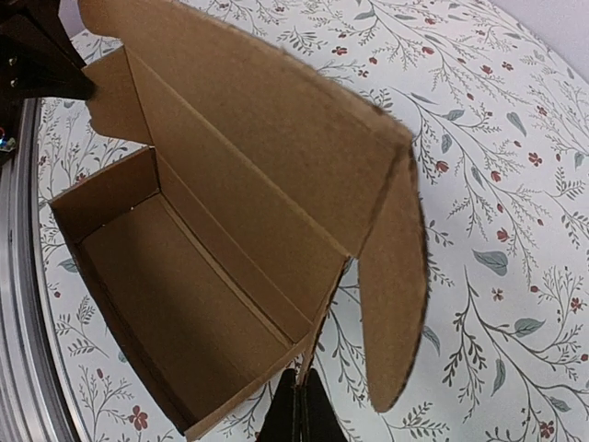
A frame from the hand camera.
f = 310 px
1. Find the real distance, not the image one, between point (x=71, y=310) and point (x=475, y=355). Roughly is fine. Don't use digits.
thirty-three centimetres
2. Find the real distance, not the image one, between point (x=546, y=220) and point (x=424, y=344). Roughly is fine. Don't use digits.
sixteen centimetres
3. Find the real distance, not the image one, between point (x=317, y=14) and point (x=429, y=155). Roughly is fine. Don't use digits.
twenty-five centimetres
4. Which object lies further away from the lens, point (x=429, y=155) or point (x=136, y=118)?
point (x=429, y=155)
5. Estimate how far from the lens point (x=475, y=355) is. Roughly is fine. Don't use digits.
eighteen centimetres
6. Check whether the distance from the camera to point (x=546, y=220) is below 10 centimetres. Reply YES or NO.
NO
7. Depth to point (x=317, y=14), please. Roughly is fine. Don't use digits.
thirty-five centimetres
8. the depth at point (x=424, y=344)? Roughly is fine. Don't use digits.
nineteen centimetres
